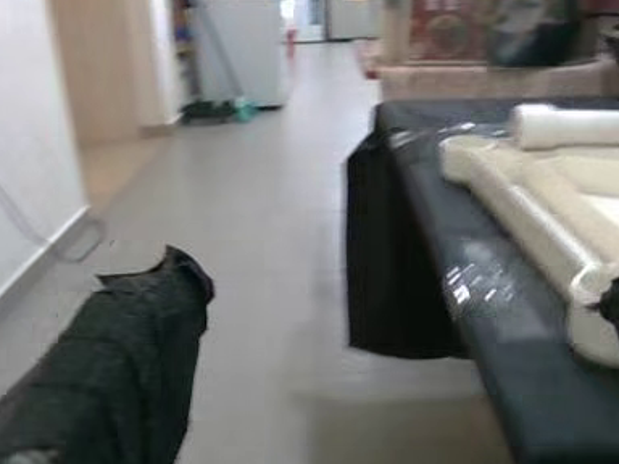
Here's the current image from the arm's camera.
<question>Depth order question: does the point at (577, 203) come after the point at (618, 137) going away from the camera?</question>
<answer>No.</answer>
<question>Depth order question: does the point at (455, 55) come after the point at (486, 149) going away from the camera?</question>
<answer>Yes.</answer>
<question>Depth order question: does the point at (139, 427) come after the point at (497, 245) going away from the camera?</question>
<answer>No.</answer>
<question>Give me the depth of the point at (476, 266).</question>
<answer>48.4 centimetres.</answer>
